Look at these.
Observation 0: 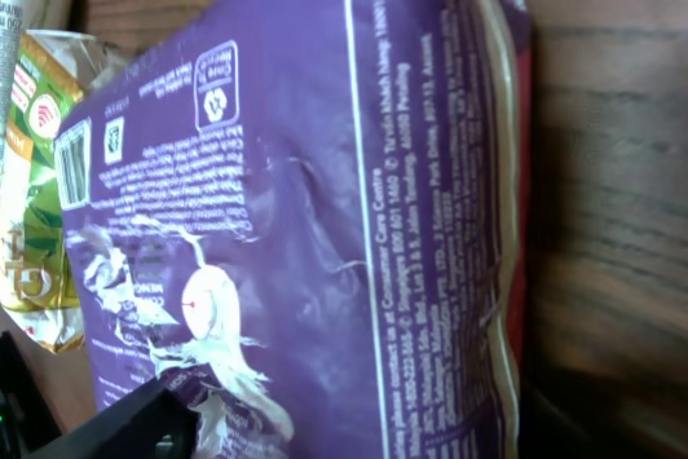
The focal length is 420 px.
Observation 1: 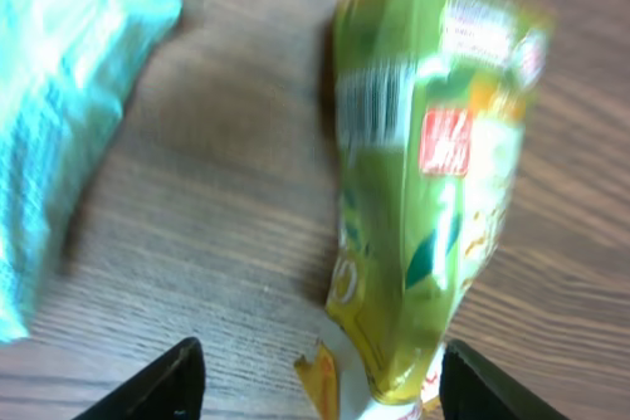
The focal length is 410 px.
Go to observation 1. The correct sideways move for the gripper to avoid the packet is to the left.
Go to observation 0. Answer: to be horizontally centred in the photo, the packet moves right.
